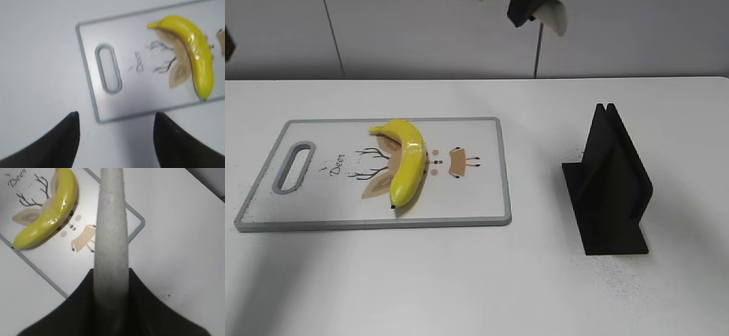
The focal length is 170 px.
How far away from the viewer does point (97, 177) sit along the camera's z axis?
1.155 feet

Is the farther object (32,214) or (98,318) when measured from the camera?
(32,214)

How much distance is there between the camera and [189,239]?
0.346m

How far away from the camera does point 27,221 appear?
358 millimetres

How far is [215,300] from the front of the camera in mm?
338

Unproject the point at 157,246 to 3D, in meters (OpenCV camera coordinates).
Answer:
(0.090, 0.003, 0.348)

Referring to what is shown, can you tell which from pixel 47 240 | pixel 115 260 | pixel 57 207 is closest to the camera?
pixel 115 260

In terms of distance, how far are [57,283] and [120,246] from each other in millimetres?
298

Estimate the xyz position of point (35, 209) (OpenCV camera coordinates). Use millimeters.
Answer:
(-160, -74, 357)

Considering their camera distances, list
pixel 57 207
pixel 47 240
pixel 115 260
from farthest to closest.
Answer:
1. pixel 47 240
2. pixel 57 207
3. pixel 115 260

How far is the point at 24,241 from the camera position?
0.329 m

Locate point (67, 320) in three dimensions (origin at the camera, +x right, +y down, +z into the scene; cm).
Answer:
(-1.7, 2.8, 6.3)

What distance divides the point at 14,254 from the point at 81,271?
14.2 centimetres

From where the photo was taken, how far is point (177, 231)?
0.347 meters

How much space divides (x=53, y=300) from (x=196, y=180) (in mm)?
376

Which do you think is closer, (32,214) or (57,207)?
(57,207)

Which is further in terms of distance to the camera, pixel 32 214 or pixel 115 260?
pixel 32 214

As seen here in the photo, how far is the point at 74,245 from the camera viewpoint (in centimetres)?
35.2

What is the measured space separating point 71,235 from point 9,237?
129mm

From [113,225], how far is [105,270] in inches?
0.93

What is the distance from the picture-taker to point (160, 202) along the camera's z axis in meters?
0.349

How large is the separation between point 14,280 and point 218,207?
1.434 ft

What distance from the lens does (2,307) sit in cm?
35.8
